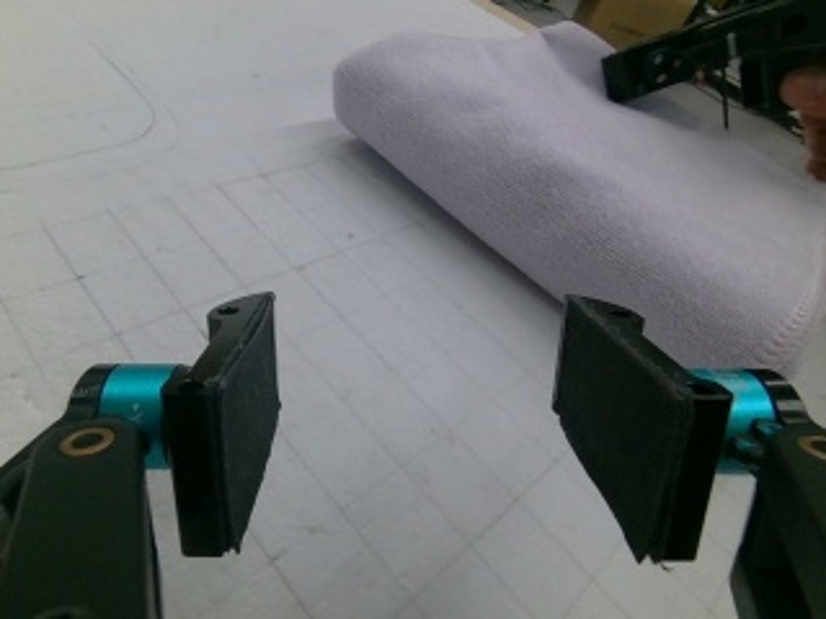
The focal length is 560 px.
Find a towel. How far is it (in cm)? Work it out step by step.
Location: (615, 181)
Opposite edges: (369, 47), (825, 310)
Apparent size = sqrt((825 - 369)^2 + (310 - 47)^2) = 526 px
True size ≈ 18.5 cm
Depth = focal length * true size / apparent size = 560 * 18.5 / 526 = 19.7 cm
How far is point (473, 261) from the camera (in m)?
0.210
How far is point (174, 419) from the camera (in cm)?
7.0
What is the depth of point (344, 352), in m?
0.163
